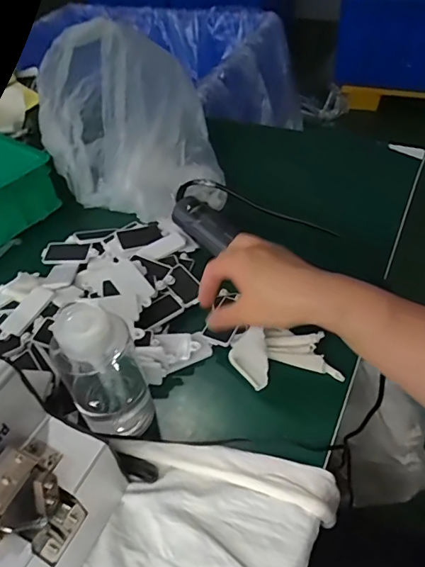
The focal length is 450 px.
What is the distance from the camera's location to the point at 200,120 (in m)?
0.629

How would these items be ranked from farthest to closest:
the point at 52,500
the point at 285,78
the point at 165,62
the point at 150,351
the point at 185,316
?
the point at 285,78 > the point at 165,62 > the point at 185,316 > the point at 150,351 > the point at 52,500

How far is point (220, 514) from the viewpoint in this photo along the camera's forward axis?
0.355 m

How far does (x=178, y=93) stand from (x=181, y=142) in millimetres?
60

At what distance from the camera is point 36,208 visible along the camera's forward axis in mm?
615

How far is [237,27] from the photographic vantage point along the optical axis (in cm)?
116.7

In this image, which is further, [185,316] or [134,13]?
[134,13]

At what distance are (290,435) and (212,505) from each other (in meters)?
0.090

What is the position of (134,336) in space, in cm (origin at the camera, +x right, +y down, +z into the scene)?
(-7.7, 5.2, 44.8)

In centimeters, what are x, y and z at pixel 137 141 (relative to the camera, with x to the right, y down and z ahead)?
(-9.3, -17.7, 56.3)

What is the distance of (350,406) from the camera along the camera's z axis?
0.859m

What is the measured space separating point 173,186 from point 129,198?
6.4 centimetres

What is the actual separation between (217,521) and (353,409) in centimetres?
57.5

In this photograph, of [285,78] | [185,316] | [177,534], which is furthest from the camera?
[285,78]

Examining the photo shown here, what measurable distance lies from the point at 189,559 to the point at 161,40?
4.184 feet

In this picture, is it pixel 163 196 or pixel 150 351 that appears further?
pixel 163 196

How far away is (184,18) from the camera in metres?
1.214

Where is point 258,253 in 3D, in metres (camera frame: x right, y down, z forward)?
(0.040, -0.026, 0.392)

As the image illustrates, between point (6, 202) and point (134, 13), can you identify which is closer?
point (6, 202)

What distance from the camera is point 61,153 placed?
60.5 centimetres

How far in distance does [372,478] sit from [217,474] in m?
0.640

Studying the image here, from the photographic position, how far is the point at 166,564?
0.333m

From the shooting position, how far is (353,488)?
910 mm
